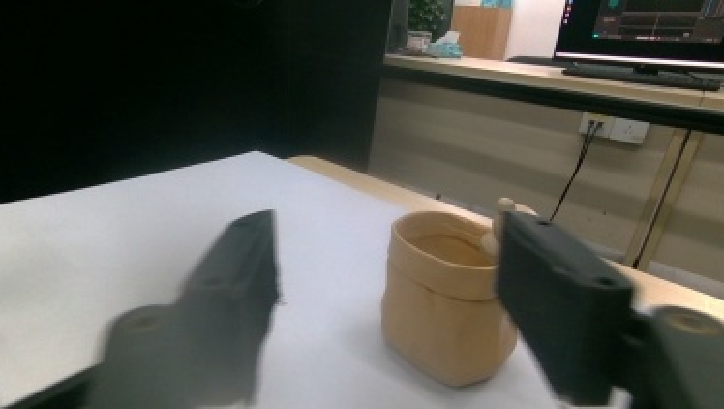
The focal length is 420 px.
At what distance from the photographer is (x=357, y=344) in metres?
0.268

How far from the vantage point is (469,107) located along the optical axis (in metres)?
1.549

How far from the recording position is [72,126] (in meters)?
0.985

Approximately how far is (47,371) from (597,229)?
4.888 ft

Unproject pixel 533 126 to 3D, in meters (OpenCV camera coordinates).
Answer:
(0.568, -0.257, 1.418)

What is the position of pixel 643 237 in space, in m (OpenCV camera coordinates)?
(0.863, 0.102, 1.305)

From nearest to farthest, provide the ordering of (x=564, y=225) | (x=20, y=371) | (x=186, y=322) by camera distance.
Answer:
1. (x=186, y=322)
2. (x=20, y=371)
3. (x=564, y=225)

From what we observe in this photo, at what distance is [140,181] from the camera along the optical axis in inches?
19.60

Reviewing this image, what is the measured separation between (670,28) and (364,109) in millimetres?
1034

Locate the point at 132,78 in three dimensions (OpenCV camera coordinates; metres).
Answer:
(-0.606, -0.332, 1.096)

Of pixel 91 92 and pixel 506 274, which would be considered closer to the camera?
pixel 506 274

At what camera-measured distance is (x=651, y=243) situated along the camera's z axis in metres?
1.300

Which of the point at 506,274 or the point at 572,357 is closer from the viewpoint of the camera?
the point at 572,357

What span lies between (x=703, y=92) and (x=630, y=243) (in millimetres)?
466

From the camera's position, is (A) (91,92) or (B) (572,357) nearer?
(B) (572,357)

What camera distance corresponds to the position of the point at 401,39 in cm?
200.7

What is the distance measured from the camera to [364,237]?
0.404 meters

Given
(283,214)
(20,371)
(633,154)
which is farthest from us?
(633,154)

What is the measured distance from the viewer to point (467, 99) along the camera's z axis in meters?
1.545

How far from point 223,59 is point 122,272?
1178 millimetres

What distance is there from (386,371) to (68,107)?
1071mm

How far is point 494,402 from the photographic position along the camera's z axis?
0.763ft

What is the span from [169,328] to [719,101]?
133.6 cm
